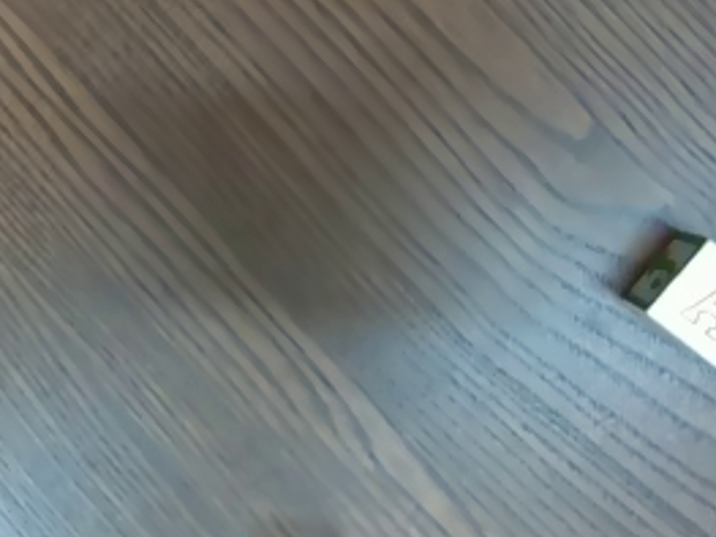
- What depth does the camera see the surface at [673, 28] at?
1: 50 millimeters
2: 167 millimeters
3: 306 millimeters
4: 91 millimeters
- 3
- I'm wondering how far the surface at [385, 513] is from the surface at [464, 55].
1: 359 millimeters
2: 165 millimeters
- 2
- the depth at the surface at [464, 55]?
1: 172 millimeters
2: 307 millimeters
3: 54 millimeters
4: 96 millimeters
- 2
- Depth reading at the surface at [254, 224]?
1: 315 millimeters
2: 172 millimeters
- 1
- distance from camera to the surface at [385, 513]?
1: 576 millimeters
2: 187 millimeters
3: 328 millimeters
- 3
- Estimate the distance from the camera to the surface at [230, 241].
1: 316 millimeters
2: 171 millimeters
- 1
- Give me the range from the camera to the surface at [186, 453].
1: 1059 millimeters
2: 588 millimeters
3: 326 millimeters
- 3
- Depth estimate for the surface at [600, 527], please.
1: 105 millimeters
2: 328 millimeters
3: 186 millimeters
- 2
